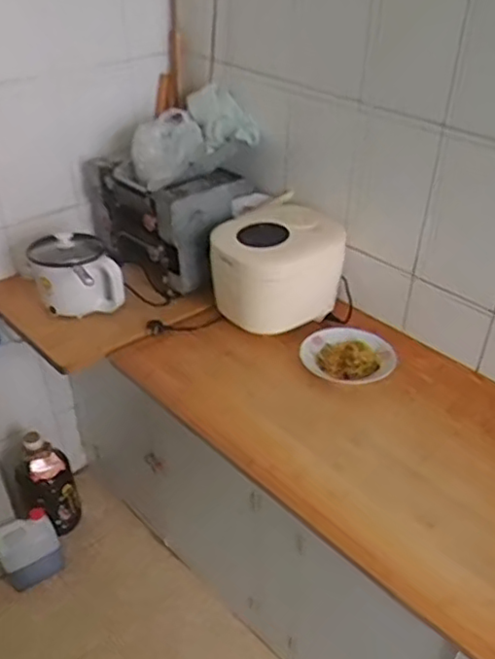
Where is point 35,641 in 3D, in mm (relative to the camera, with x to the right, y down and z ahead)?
(-571, 832, 1581)

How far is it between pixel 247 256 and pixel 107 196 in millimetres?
495

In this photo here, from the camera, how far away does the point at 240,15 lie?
5.226 feet

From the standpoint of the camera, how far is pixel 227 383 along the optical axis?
1335 millimetres

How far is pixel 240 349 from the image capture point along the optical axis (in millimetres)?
1457

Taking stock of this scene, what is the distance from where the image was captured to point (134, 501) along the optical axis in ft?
6.32

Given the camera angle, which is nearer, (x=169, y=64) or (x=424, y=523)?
(x=424, y=523)

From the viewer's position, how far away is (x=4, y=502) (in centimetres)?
164.5

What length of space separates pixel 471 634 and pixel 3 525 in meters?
1.25

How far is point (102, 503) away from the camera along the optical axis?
1959mm

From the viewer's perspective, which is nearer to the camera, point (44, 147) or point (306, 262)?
point (306, 262)

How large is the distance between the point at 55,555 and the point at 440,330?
3.914 ft

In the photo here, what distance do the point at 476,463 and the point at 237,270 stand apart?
0.63 m

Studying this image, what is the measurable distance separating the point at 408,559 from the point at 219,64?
127.9cm

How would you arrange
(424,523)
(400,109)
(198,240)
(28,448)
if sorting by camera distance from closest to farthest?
(424,523) → (400,109) → (198,240) → (28,448)

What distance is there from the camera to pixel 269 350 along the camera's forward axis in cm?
145.9

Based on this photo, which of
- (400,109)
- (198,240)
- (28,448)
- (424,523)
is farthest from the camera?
(28,448)

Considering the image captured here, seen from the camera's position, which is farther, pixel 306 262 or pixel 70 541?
pixel 70 541

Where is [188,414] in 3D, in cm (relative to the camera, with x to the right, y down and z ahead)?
(-11.6, 16.9, 123.1)

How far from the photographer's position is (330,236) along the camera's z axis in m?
1.47

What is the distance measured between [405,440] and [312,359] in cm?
27.0

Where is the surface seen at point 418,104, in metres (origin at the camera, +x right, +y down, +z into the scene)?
(0.328, -0.419, 1.329)

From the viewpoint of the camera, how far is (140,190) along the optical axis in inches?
62.04
